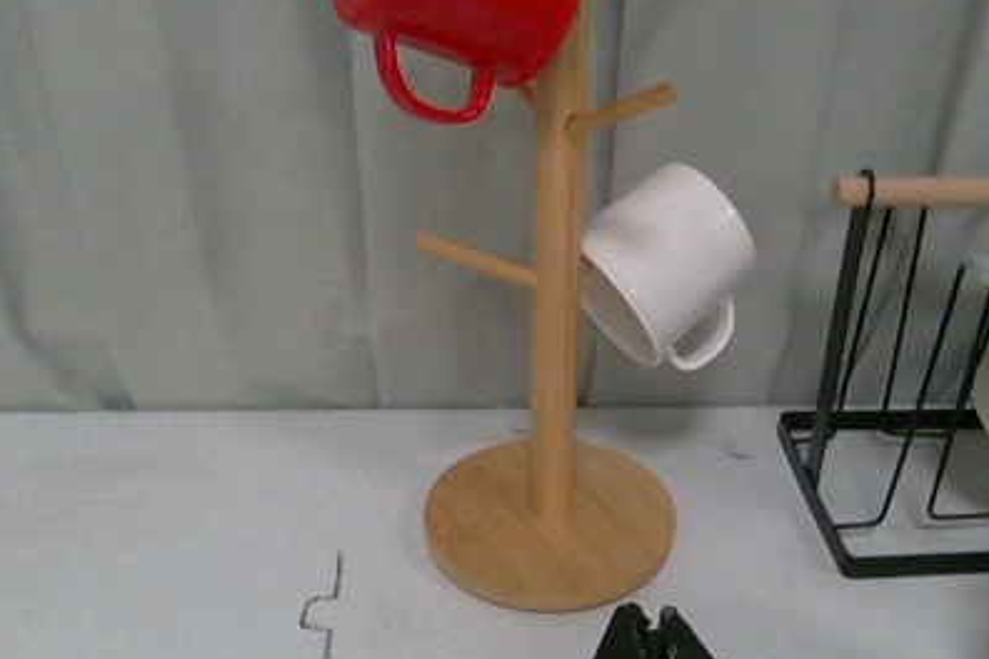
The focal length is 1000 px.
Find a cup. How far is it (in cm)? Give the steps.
Location: (668, 250)
Opposite edges: (606, 336), (733, 209)
Apparent span = sqrt((733 - 606)^2 + (336 - 209)^2) = 180 px
Physical span ≈ 8.1 cm
Depth = focal length * physical span / apparent span = 1000 * 8.1 / 180 = 45.0 cm
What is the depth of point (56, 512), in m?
0.506
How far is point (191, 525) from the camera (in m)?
0.500
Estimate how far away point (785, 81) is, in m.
0.465
